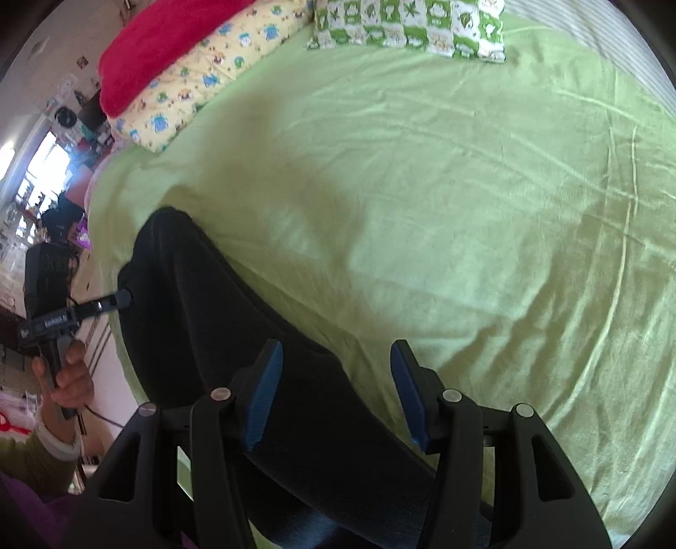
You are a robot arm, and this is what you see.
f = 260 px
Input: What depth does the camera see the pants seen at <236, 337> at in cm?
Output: 15.9 centimeters.
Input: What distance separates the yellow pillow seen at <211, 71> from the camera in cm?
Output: 34.8 centimeters.
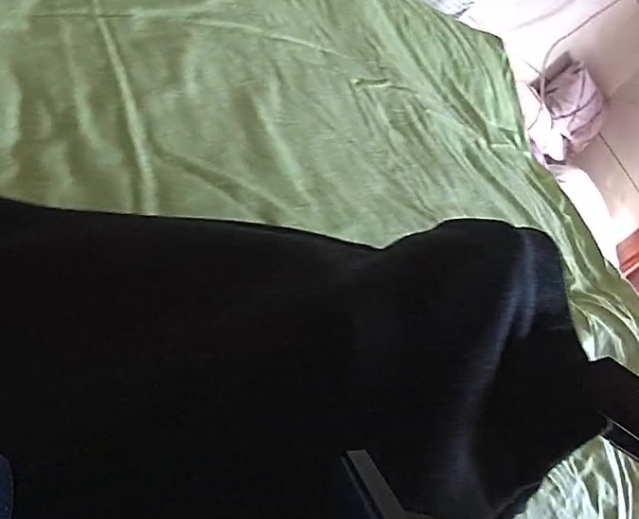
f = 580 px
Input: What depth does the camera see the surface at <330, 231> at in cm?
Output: 32.4 centimeters.
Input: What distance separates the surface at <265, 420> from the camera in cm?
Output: 15.7 centimeters.
